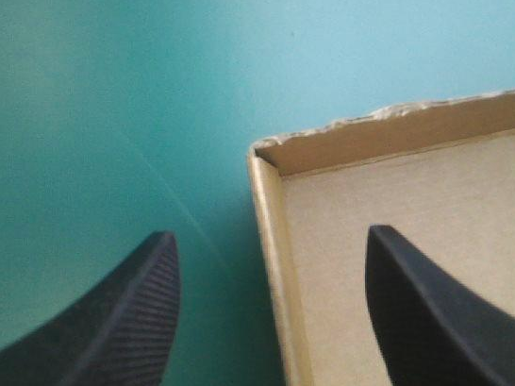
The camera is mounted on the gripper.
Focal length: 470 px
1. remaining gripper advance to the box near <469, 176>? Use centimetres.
8.7 cm
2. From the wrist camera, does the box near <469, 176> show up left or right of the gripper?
right
